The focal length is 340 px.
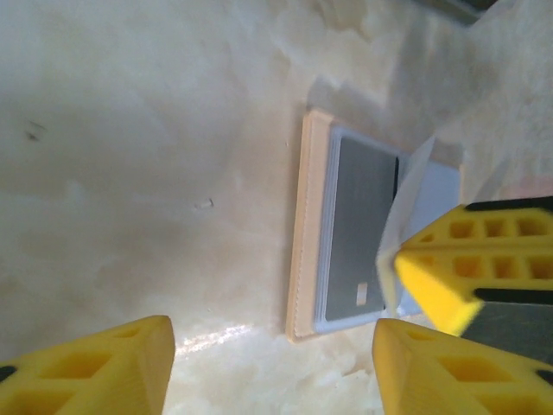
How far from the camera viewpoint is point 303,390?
162 mm

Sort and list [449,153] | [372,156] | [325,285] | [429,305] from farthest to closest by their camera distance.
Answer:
[449,153], [372,156], [325,285], [429,305]

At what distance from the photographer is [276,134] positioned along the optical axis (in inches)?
5.85

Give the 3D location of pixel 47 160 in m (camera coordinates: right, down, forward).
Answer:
(-0.064, -0.014, 0.097)

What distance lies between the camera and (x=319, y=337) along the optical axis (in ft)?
0.551

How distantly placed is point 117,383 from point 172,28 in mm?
111

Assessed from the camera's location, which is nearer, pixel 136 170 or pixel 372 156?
pixel 136 170

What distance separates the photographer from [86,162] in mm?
103

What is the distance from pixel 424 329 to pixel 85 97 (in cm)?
11.5

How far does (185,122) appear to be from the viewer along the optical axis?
12.3 centimetres

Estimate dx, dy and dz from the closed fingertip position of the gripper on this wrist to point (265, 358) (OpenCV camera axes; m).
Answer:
(-0.003, 0.030, 0.054)

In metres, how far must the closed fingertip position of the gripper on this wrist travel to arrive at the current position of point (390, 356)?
0.031

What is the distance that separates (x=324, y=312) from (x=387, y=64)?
0.478ft

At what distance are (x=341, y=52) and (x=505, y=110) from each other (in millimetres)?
231

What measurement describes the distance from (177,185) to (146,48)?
4.7 centimetres

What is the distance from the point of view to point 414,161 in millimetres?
213

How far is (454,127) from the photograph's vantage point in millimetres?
253

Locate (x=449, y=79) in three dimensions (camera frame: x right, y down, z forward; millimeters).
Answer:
(131, -95, 246)

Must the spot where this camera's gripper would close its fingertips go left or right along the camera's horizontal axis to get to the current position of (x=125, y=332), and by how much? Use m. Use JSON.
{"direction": "left", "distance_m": 0.036}

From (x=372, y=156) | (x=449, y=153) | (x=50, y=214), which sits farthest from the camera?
(x=449, y=153)

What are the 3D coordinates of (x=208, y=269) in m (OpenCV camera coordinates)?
(-0.024, 0.023, 0.130)

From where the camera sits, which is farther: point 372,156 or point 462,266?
point 372,156

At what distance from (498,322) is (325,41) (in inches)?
5.62

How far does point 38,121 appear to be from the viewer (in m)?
0.096

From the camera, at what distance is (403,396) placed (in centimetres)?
7.5

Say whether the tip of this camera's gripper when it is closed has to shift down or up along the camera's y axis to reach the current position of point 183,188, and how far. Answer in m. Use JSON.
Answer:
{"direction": "up", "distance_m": 0.042}

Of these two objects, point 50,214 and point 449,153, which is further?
point 449,153
